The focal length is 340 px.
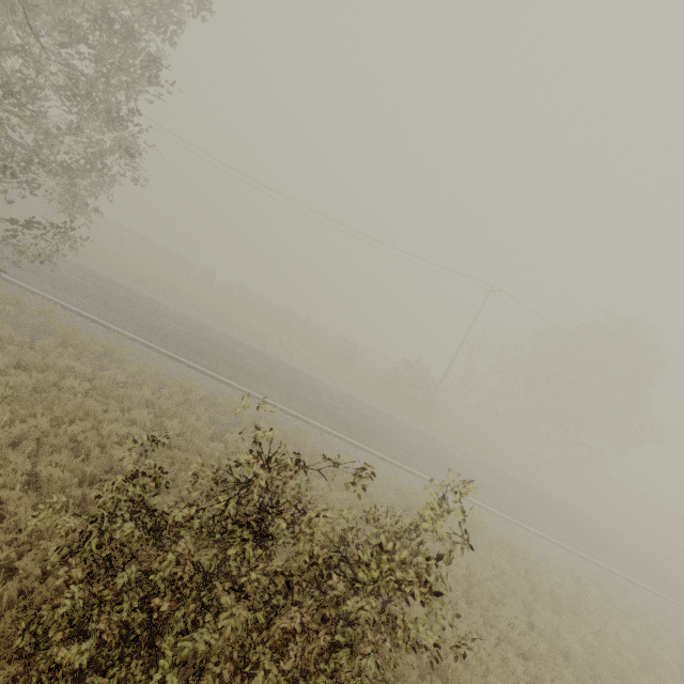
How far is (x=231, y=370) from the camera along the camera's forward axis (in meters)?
17.4

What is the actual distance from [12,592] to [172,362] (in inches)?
431

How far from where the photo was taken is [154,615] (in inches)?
168

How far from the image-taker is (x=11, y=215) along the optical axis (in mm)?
24562

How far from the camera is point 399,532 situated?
14.9 ft

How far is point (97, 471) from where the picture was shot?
8320mm

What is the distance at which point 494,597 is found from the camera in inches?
432

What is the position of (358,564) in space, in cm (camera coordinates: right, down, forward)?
(21, 286, 439)

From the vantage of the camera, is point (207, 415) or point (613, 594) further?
point (613, 594)

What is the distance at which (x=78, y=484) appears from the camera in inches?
312

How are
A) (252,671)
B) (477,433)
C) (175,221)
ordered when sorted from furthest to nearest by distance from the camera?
(175,221) → (477,433) → (252,671)

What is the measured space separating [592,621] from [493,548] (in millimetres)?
3824

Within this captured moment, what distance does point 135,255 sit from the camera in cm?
3152

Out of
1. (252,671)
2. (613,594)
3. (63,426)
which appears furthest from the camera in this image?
(613,594)

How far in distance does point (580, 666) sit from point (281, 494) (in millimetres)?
11279

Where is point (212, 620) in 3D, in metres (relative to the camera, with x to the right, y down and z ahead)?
(-1.69, 3.62, 4.45)

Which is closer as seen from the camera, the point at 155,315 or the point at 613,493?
the point at 155,315

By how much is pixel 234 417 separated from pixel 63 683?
374 inches

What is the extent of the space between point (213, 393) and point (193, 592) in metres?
10.7

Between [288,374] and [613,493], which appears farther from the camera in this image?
[613,493]
